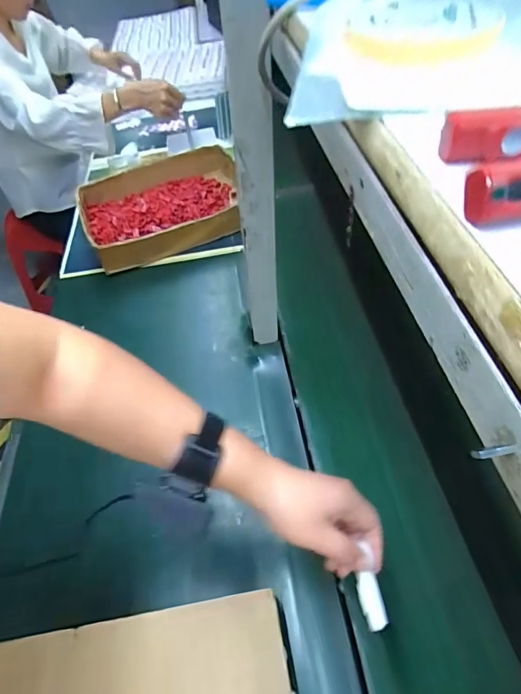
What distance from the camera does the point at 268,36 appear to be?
0.321 metres

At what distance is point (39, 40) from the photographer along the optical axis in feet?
4.334

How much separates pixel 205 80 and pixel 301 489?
1.322 m

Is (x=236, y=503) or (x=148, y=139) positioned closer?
(x=236, y=503)

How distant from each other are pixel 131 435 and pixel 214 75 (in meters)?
1.245

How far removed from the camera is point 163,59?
4.770 feet

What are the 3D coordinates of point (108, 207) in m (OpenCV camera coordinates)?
(-0.341, -0.315, 0.946)

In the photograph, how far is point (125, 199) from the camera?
3.125 feet

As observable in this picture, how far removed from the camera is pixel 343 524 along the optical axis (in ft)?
1.223

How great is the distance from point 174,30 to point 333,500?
1746 mm

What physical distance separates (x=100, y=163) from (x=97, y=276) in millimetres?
468

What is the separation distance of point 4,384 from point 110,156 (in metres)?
0.972

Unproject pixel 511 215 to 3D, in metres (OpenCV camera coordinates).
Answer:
(0.075, -0.039, 0.125)

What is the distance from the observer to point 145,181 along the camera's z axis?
3.206 ft

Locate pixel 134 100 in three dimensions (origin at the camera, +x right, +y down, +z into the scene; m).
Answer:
(-0.277, -0.543, 0.926)

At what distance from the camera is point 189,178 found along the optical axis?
97.6 cm

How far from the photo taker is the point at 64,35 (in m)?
1.264

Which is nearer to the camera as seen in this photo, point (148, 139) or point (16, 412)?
point (16, 412)

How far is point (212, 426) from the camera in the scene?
37.1 centimetres

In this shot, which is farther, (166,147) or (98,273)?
(166,147)

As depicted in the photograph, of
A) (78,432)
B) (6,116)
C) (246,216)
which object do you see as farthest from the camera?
(6,116)

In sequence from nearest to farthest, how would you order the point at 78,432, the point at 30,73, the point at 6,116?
the point at 78,432, the point at 6,116, the point at 30,73

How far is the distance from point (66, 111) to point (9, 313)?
827mm
